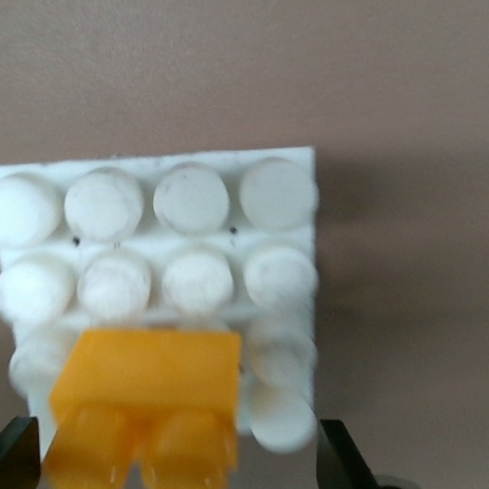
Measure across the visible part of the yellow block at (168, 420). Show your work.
True size ≈ 5.8 cm
Opposite edges: (54, 416), (232, 423)
Apparent size = √((232 − 54)² + (423 − 416)²) = 178 px
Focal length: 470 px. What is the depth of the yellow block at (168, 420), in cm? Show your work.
Distance from the camera = focal length × true size ÷ apparent size = 470 × 5.8 ÷ 178 = 15.3 cm
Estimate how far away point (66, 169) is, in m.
0.182
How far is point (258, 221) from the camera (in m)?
0.173
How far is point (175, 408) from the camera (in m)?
0.149
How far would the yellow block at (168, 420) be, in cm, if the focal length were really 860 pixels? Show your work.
Distance from the camera = focal length × true size ÷ apparent size = 860 × 5.8 ÷ 178 = 28.0 cm
